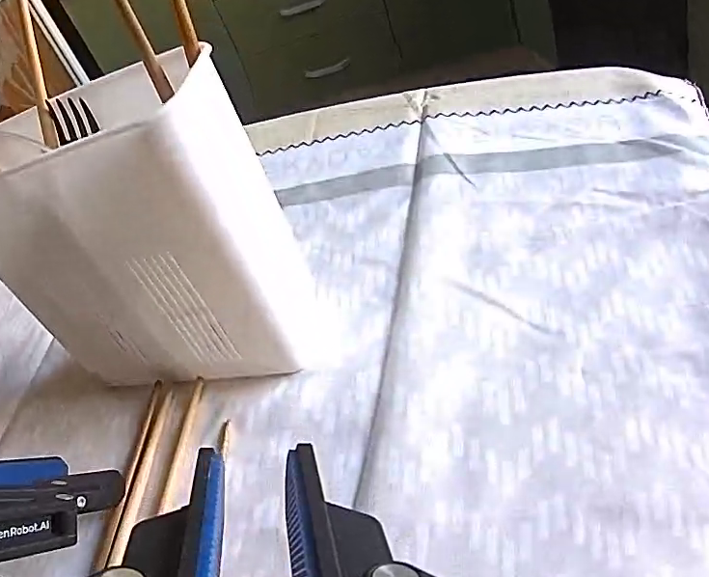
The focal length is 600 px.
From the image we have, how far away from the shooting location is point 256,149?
468mm

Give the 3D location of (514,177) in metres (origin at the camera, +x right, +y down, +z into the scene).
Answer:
(0.101, -0.069, 0.357)

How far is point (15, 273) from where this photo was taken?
25.0 cm

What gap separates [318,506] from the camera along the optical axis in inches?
3.74

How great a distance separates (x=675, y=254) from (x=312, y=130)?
290 mm

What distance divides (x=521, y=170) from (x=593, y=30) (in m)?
1.131

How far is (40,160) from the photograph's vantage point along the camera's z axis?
19.7 centimetres

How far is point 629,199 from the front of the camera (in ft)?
1.040

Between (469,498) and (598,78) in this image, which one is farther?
(598,78)

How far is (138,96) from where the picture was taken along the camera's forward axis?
9.54 inches

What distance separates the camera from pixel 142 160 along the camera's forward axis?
198 mm

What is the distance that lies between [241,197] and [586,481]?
0.180 meters

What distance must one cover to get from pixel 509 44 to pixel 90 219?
1.853m

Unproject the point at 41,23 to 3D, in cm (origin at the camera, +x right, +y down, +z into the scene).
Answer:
(-81.4, -74.6, 134.5)

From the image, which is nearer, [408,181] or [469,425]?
[469,425]

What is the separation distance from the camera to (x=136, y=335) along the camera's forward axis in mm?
281

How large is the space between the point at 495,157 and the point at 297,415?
0.690 ft

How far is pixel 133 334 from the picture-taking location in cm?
28.1

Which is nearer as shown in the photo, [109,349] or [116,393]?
[109,349]

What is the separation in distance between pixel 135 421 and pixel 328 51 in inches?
63.63

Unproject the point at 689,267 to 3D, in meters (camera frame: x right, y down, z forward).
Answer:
(0.175, -0.013, 0.274)

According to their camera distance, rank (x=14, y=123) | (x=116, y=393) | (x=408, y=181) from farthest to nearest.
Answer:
(x=408, y=181) → (x=116, y=393) → (x=14, y=123)

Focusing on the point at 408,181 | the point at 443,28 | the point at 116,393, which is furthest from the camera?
the point at 443,28
